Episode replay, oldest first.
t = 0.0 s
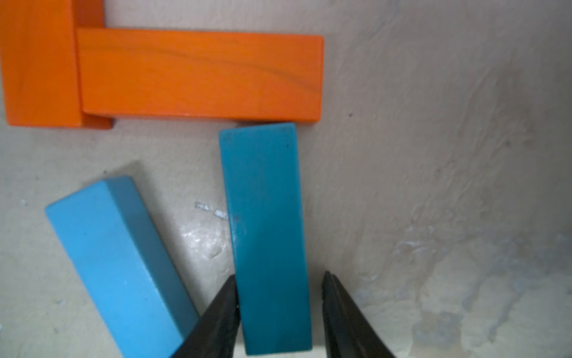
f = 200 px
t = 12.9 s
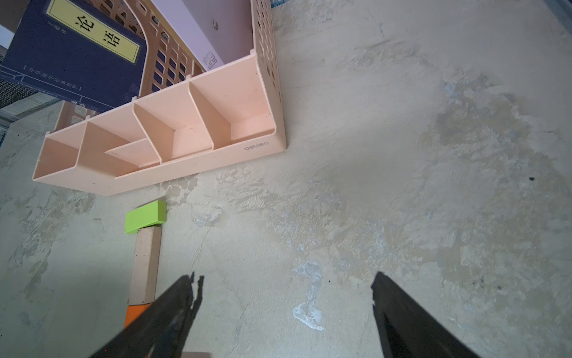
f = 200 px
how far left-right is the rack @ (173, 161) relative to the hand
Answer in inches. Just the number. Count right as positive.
-5.7
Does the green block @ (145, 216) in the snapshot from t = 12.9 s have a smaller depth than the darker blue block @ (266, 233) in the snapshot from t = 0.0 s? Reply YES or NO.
NO
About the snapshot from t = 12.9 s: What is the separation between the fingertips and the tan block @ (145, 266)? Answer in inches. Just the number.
10.1
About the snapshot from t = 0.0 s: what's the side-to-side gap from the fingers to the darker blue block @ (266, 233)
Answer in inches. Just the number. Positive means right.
-0.3
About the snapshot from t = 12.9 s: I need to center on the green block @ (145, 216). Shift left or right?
left
